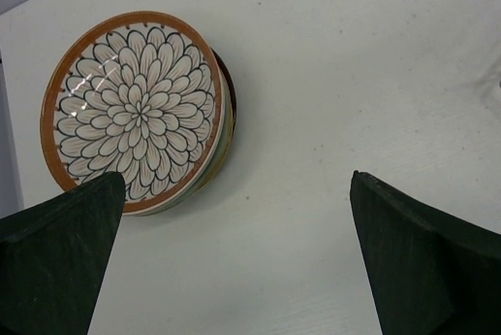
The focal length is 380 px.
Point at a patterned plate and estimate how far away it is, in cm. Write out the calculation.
Pixel: (137, 109)
Opposite edges: (50, 76), (228, 146)
Size in the image = sqrt((228 - 50)^2 + (146 - 76)^2) = 191 px
True size ≈ 20.6 cm
Distance from the camera = focal length * true size / size in the image = 380 * 20.6 / 191 = 41.0 cm
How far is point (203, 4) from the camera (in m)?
0.458
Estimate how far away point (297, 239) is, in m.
0.378
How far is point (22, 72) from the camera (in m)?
0.518
